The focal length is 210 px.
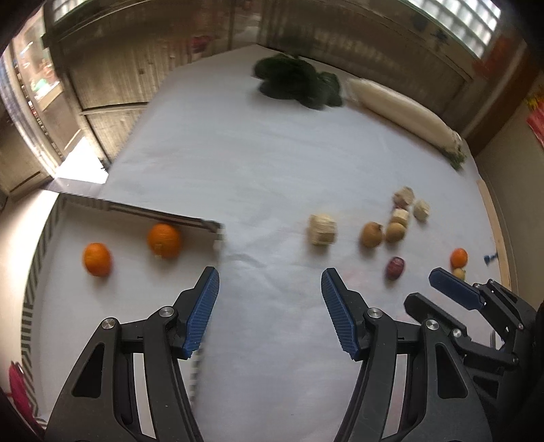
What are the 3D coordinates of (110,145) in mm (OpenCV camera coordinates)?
(-823, -402, 801)

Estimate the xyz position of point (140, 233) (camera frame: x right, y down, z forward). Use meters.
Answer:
(-0.133, 0.012, 0.188)

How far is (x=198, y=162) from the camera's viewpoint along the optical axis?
0.787 feet

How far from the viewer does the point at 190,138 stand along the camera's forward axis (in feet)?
0.840

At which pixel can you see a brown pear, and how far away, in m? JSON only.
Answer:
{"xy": [371, 234], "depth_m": 0.204}

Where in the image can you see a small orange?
(459, 257)

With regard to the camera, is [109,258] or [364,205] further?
[364,205]

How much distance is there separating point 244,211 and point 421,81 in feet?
2.120

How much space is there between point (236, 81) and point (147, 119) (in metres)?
0.183

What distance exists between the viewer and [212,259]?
0.189m

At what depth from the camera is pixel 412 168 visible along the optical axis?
0.299 m

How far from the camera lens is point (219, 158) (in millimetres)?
245

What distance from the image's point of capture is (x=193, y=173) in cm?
23.2

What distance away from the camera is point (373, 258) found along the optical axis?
21.5 cm

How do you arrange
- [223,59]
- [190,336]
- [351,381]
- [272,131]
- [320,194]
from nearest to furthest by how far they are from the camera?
[190,336], [351,381], [320,194], [272,131], [223,59]

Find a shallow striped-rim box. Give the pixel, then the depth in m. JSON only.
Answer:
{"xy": [143, 213], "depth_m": 0.171}

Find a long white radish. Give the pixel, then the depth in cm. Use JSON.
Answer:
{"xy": [401, 110], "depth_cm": 31.5}

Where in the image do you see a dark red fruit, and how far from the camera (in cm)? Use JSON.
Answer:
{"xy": [395, 267], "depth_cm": 19.7}

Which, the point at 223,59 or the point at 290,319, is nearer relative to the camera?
the point at 290,319

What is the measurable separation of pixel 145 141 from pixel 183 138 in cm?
6.0

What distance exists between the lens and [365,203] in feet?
0.811

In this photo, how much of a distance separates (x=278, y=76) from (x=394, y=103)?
23.1 cm
